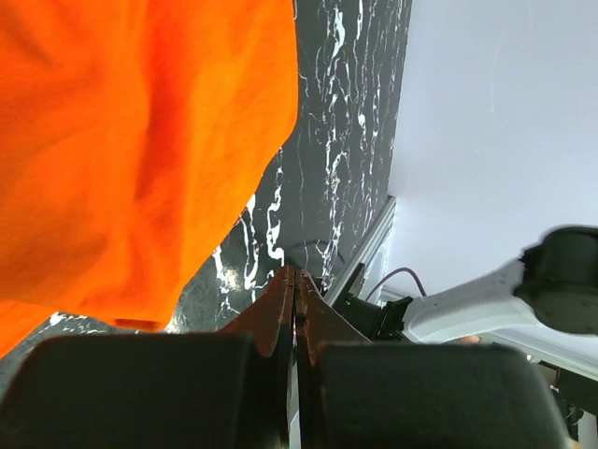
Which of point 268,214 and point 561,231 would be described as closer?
point 268,214

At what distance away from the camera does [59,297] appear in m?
0.14

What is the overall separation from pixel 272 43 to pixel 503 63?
1.706ft

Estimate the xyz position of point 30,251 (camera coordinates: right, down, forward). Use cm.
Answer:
(-9.7, 0.8, 12.9)

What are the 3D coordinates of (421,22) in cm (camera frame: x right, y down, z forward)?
(19.9, -33.6, 59.1)

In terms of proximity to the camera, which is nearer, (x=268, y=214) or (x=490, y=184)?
(x=268, y=214)

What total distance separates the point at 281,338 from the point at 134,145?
11.6cm

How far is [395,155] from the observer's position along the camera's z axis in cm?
75.7

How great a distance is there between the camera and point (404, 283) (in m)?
0.94

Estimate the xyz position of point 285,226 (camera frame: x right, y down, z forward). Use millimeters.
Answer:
(-15, -1, 358)

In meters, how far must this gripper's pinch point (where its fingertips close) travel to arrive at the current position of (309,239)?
0.28

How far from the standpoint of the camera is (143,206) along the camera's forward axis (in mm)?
164

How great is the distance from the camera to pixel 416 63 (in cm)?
63.0

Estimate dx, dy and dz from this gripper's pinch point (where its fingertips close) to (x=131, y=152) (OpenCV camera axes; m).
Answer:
(-0.070, -0.051, 0.004)

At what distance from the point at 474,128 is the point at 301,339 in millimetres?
681

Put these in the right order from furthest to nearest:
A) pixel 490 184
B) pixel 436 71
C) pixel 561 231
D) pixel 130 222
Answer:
pixel 490 184 → pixel 436 71 → pixel 561 231 → pixel 130 222

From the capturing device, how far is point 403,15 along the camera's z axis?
1.646 feet

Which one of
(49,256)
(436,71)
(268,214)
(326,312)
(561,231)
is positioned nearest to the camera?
(326,312)

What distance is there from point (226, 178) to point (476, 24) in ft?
1.82

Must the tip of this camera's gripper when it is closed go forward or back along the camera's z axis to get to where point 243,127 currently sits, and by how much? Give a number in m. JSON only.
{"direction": "forward", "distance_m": 0.059}

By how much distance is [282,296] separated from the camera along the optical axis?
10.9cm

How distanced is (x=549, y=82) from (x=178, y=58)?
61.7 cm

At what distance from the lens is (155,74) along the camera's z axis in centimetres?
15.1

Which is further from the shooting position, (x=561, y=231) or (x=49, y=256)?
(x=561, y=231)

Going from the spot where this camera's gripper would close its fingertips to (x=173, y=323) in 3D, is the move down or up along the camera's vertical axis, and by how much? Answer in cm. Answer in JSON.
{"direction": "down", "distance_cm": 4.5}

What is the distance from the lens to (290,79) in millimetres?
236

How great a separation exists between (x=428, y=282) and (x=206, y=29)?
851 millimetres
